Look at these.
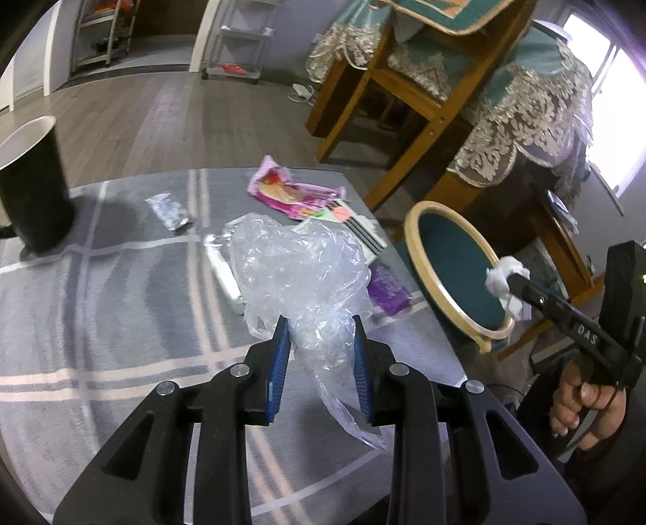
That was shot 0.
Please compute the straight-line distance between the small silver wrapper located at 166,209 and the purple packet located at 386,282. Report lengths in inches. Approximately 9.4 inches.
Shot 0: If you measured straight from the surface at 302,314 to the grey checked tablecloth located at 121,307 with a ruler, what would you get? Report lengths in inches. Approximately 6.5 inches.
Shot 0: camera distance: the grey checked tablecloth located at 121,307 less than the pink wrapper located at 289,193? Yes.
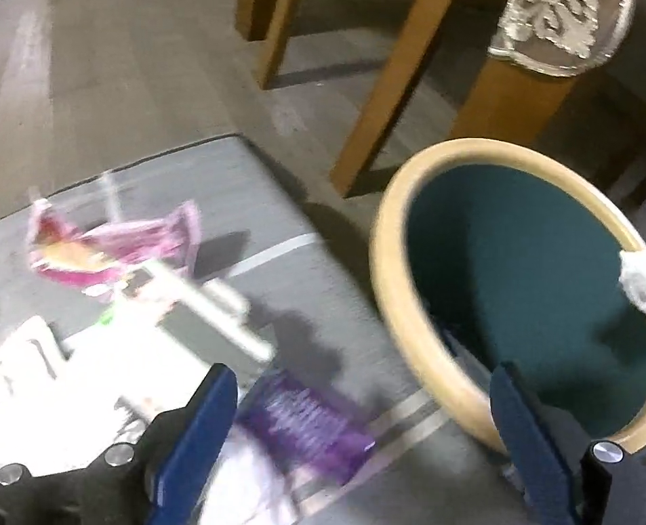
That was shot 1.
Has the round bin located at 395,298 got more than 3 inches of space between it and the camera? Yes.
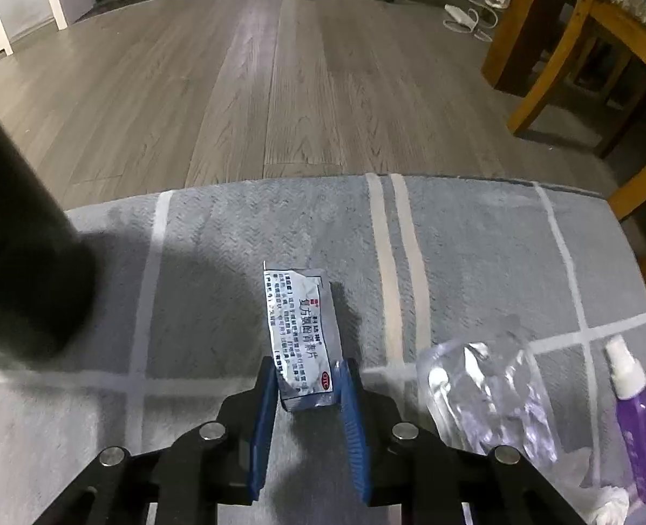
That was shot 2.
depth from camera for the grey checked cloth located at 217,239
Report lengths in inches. Approximately 6.2 inches.
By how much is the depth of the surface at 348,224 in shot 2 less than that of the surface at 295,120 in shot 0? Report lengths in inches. 32.7 inches.
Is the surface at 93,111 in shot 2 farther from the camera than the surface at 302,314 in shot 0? Yes.
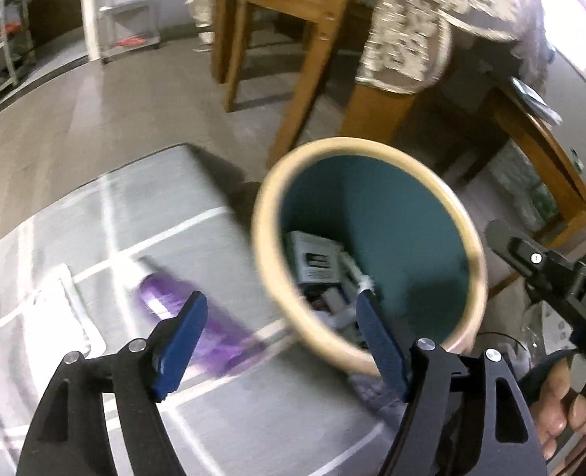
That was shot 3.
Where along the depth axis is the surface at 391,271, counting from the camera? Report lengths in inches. Approximately 15.4 inches.
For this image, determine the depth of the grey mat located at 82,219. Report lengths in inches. Approximately 7.4 inches.
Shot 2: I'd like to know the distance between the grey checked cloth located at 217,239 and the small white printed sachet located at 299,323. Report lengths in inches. Approximately 2.6 inches.
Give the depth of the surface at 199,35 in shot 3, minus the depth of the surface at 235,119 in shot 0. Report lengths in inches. 8.9 inches.
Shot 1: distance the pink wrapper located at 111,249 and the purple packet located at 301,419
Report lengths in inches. Approximately 5.2 inches.
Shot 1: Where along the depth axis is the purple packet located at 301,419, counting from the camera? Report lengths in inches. Approximately 6.7 inches.
